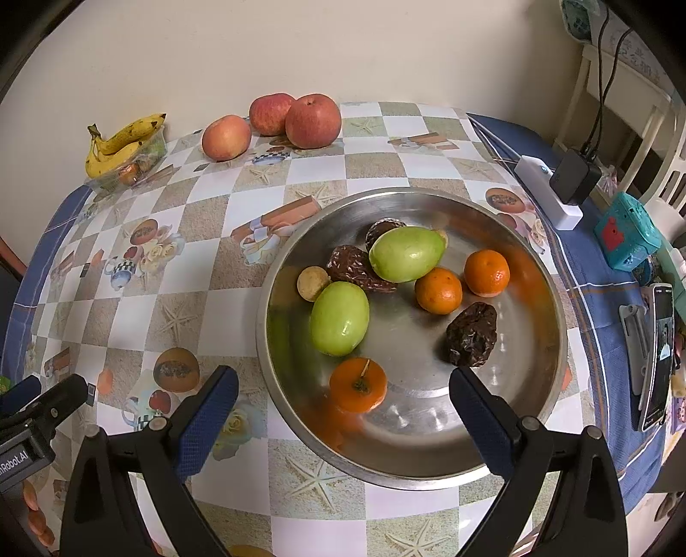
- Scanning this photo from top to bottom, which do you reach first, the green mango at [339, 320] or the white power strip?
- the white power strip
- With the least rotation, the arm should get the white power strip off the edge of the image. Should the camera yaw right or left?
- left
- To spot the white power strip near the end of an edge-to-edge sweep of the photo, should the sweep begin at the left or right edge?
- left
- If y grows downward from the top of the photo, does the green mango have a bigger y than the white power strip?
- yes
